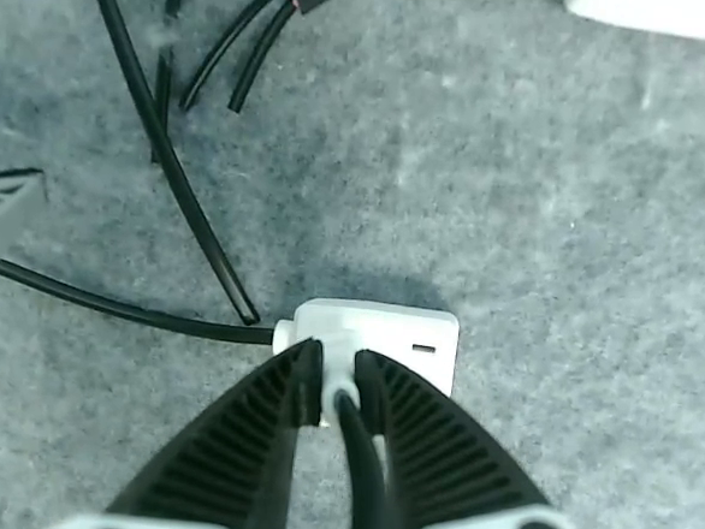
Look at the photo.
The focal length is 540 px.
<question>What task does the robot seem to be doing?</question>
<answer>It seems to be plugging in or unplugging a cable at a white connector block.</answer>
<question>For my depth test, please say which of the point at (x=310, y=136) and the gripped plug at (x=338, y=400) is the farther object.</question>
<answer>The point at (x=310, y=136).</answer>
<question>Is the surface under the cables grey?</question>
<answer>Yes, it's grey</answer>
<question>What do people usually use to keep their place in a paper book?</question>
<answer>A bookmark</answer>
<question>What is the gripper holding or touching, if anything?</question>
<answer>It is holding a white plug-like piece with a dark cable coming out of it.</answer>
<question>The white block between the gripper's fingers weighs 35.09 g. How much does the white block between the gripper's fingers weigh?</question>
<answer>The white block weighs 35.09 g.</answer>
